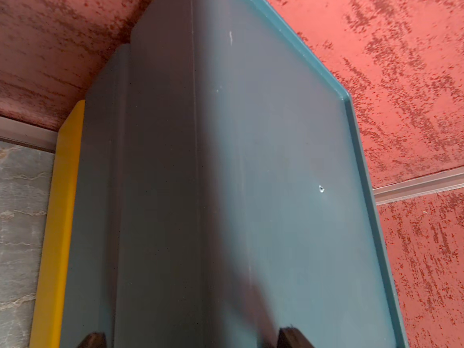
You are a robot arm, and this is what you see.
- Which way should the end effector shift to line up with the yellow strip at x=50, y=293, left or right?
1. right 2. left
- 2.
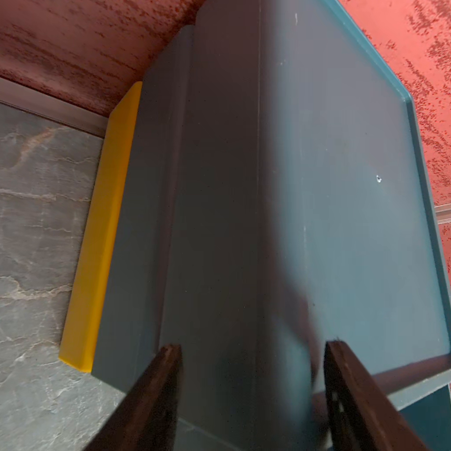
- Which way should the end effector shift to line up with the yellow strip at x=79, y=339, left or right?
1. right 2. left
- 2.
